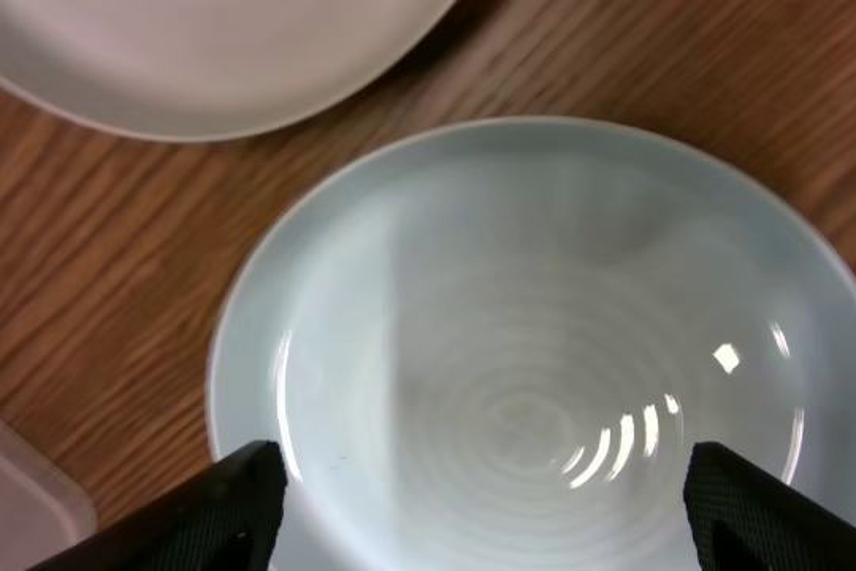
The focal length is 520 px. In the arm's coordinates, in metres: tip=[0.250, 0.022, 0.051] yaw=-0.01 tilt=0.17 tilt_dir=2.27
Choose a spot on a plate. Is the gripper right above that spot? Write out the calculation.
Plate: at (539, 303)
Where the gripper would land: (501, 339)
Offset right in the picture ≈ 0.011 m
Offset up in the picture ≈ 0.011 m
Picture right, in the arm's axes = (cos(yaw), sin(yaw)) = (cos(-0.01), sin(-0.01)) = (1.000, -0.010)
Picture up, in the arm's axes = (-sin(yaw), cos(yaw)) = (0.010, 1.000)
Move = offset right × picture right + offset up × picture up = 0.011 × (1.000, -0.010) + 0.011 × (0.010, 1.000) = (0.011, 0.011) m
New position = tip + move = (0.250, 0.022) + (0.011, 0.011) = (0.261, 0.033) m
Length of the move = √(0.011² + 0.011²) = 0.016 m
Lined up (within 0.02 m)? 0.016 < 0.02, so yes
